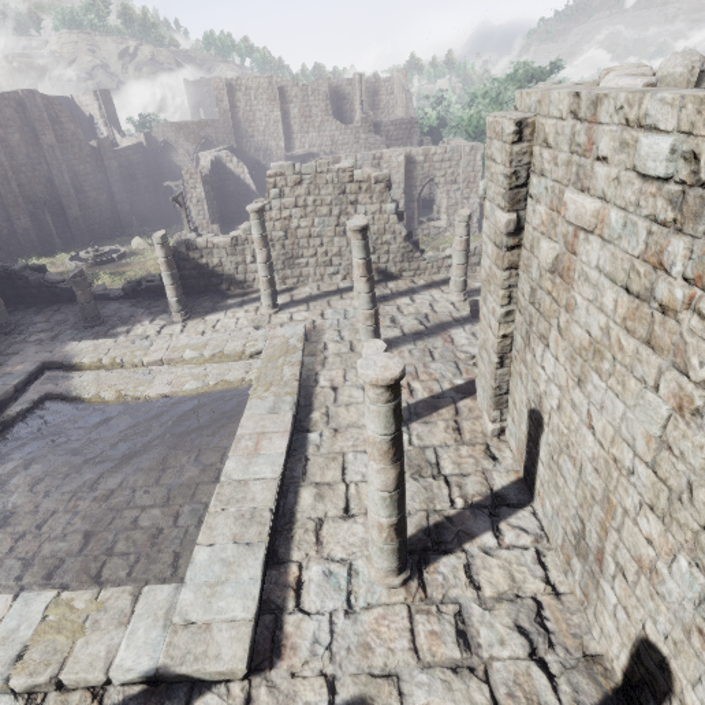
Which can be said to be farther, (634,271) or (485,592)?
(485,592)

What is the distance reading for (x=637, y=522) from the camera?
207 inches

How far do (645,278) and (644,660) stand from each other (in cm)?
445

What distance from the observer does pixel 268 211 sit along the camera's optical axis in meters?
17.0

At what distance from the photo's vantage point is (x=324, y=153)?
147 ft

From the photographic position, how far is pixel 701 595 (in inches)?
172

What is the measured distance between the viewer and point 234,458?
9.41 m

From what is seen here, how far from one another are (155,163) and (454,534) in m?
47.6

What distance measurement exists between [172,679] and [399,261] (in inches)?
602

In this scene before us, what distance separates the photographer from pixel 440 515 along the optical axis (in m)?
8.38

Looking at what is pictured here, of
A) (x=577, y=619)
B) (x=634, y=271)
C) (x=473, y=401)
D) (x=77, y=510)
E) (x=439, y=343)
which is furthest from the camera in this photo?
(x=439, y=343)

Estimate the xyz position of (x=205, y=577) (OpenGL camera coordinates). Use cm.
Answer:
(-235, -355, -720)

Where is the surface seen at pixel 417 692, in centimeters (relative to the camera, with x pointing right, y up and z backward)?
(84, -442, -606)

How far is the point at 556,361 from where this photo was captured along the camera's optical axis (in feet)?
22.4

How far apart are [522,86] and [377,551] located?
162 ft

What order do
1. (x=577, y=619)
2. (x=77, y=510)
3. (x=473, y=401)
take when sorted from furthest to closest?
(x=473, y=401) > (x=77, y=510) > (x=577, y=619)

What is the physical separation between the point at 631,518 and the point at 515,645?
2.64m

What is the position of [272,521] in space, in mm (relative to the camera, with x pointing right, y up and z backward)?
(-1447, -3008, -8087)

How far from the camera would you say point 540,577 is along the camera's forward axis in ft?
24.1

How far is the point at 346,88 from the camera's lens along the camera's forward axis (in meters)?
49.9

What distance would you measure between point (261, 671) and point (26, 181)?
4176 centimetres

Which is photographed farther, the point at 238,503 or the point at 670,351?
the point at 238,503

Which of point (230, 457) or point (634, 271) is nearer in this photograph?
point (634, 271)
